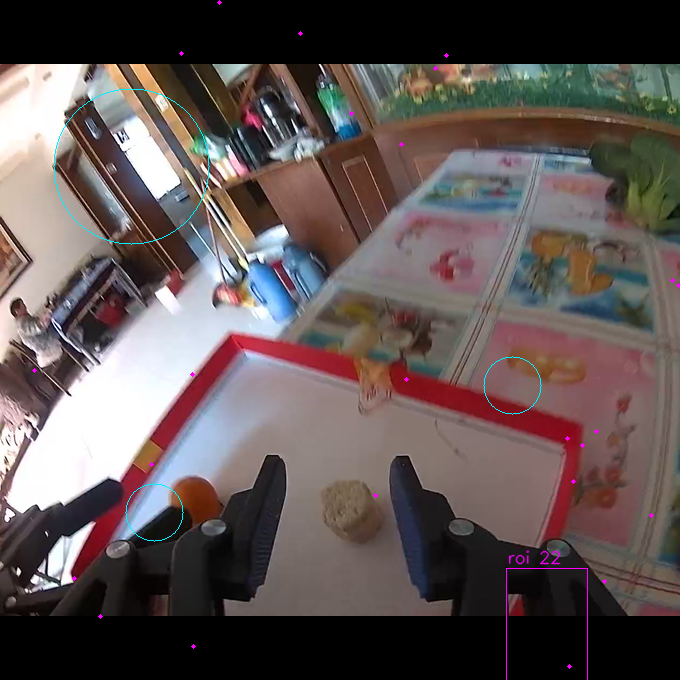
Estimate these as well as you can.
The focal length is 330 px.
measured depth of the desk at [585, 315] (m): 0.2
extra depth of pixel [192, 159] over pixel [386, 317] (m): 1.3
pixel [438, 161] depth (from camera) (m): 1.1
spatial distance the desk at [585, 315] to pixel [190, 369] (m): 2.0
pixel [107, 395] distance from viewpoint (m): 2.2
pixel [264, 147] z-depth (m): 1.4
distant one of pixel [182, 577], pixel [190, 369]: pixel [190, 369]
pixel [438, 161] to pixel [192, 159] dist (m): 1.3
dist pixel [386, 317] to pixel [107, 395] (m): 2.7
